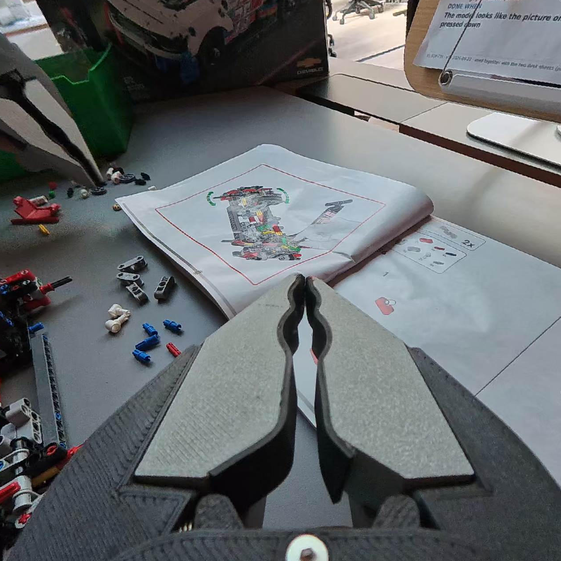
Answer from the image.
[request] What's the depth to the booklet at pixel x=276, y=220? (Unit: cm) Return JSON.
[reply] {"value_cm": 32.2}
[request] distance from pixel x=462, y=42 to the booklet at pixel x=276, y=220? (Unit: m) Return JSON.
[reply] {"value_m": 0.226}
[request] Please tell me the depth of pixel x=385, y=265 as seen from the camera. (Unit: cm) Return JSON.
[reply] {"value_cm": 26.1}
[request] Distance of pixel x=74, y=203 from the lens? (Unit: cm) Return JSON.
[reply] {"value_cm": 45.6}
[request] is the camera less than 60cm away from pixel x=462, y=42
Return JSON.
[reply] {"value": true}
